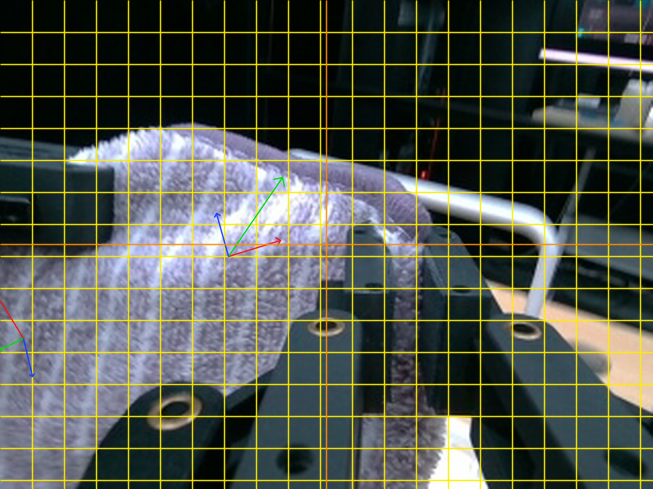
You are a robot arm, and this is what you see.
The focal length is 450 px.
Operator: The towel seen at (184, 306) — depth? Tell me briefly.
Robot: Depth: 0.122 m.
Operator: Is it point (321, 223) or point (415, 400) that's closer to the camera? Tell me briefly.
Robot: It's point (415, 400).
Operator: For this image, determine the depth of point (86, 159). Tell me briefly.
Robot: About 0.131 m.
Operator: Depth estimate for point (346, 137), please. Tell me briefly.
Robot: 1.523 m or so.
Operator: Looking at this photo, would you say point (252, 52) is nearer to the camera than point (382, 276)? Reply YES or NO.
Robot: NO
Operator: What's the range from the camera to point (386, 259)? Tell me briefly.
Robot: Roughly 0.091 m from the viewpoint.
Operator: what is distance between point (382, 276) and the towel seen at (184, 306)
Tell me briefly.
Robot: Just about 0.063 m.
